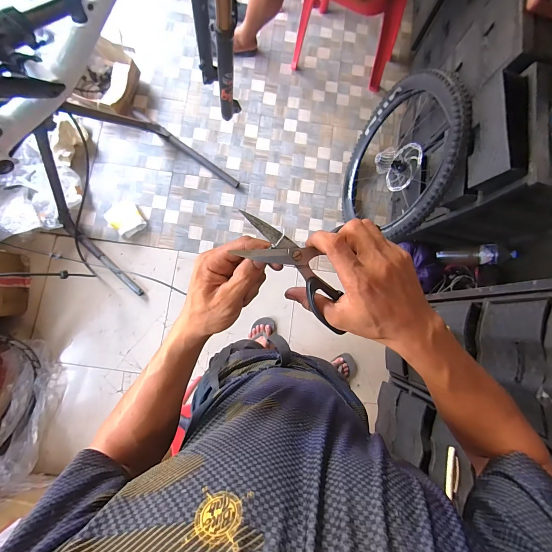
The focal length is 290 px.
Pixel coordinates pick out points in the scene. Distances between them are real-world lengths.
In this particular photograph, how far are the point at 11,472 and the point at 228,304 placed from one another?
1521 mm

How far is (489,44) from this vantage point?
934 millimetres

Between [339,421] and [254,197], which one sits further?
[254,197]

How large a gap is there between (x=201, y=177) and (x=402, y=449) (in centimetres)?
149.1

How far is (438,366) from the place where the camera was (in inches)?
12.02

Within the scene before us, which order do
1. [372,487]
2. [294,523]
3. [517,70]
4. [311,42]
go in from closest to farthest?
[294,523], [372,487], [517,70], [311,42]

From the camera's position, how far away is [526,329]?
701 mm

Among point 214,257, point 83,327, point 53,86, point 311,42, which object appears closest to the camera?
point 214,257

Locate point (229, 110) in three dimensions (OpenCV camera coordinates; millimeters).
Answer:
(-169, -598, 1053)

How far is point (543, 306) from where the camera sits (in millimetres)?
665

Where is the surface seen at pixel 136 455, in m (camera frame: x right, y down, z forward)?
(-0.163, 0.210, 0.340)

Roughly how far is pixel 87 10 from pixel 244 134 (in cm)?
102.2

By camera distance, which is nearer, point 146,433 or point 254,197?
point 146,433

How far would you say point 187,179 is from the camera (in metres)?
1.491

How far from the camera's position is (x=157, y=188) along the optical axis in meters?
1.475

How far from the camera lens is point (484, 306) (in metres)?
0.847

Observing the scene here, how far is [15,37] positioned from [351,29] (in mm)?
1733

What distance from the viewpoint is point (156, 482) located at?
0.223 meters

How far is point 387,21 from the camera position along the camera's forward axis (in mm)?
1258

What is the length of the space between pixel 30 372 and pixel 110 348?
1.040 ft

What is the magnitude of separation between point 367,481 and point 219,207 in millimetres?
1389

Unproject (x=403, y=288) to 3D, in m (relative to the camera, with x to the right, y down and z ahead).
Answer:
(0.123, 0.012, 0.282)

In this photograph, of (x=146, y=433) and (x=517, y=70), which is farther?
(x=517, y=70)
